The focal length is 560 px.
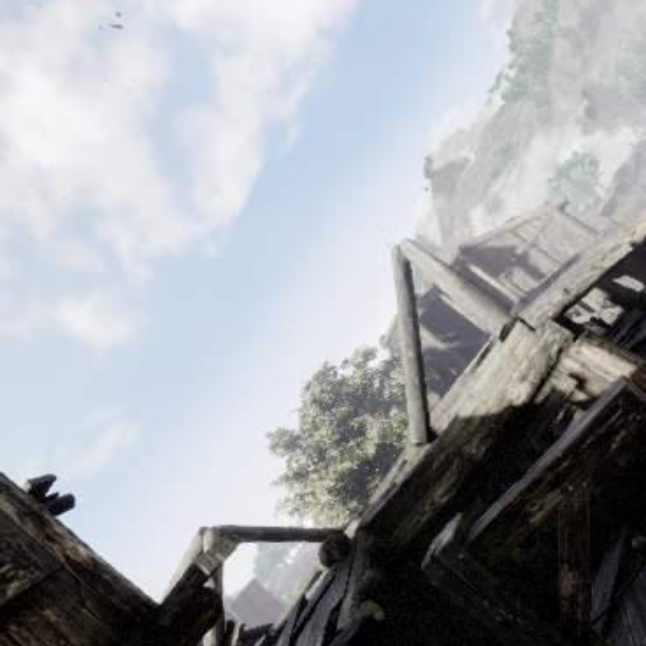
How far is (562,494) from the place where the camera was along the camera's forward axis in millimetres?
2810

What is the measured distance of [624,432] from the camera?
2634 millimetres

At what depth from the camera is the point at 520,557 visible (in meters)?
8.86

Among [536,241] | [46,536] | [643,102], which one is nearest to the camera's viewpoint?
[46,536]

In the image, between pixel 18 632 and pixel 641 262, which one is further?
pixel 641 262

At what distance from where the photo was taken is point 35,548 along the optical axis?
401 centimetres

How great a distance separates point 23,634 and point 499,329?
23.6ft

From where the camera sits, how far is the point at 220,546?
12.9ft

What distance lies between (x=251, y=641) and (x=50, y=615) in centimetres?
1794

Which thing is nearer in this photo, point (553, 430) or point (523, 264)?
point (553, 430)

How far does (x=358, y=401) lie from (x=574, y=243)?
1498 centimetres

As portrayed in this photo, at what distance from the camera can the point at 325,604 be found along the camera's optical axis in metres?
8.79

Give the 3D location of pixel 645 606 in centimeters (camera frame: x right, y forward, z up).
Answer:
(395, 659, -344)

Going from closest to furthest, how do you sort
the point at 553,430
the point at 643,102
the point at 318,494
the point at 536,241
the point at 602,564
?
1. the point at 602,564
2. the point at 553,430
3. the point at 318,494
4. the point at 536,241
5. the point at 643,102

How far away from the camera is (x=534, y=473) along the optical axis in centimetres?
290

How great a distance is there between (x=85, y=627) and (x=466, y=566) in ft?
8.02

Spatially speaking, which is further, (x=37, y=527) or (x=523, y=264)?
(x=523, y=264)

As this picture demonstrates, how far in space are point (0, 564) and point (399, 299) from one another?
10.3 metres

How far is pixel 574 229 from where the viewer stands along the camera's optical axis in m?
29.9

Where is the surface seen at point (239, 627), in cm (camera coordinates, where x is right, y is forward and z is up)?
(-171, 1238, -654)

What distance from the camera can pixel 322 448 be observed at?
93.4 feet

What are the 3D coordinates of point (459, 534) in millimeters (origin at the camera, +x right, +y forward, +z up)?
(784, 3127, -1187)

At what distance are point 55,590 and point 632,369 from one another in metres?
7.63
